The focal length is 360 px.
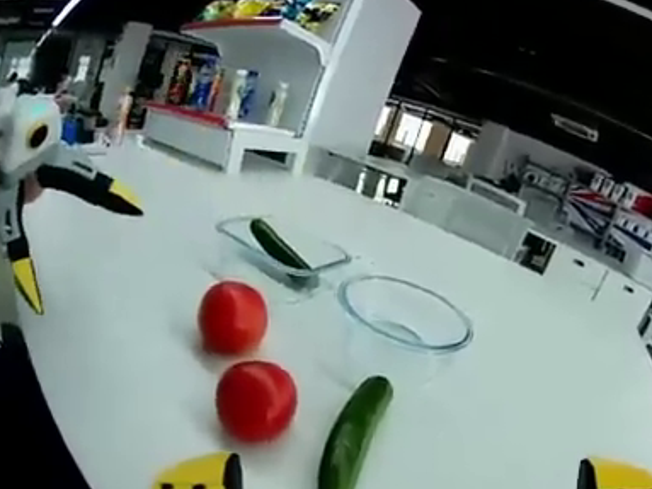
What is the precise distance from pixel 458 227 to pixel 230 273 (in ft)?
3.061

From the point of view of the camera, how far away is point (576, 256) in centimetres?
190.2

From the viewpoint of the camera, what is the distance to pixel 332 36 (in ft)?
4.055

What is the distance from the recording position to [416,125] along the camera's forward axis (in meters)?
6.340

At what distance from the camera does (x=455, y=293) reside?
26.03 inches

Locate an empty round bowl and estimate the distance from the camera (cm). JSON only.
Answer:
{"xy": [406, 312], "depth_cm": 46.8}

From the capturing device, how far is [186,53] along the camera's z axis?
6.042 metres

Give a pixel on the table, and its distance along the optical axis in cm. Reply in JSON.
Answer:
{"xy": [526, 442], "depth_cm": 29.8}

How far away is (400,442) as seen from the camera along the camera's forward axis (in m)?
0.285

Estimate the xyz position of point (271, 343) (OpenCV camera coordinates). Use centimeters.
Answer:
(-6.4, 10.8, 39.0)

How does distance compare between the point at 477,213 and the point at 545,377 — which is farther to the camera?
the point at 477,213

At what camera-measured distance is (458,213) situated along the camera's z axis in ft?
4.007

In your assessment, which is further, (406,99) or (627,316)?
(406,99)

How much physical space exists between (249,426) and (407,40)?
405.4 centimetres

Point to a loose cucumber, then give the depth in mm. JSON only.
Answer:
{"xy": [353, 443], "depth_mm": 243}

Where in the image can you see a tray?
(281, 258)

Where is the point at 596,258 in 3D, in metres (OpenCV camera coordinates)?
(1.839, 0.045, 1.961)

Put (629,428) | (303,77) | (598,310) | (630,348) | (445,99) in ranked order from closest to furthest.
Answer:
(629,428), (630,348), (598,310), (303,77), (445,99)

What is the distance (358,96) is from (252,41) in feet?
6.919

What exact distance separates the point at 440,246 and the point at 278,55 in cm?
101.3

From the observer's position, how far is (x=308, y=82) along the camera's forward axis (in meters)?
1.299
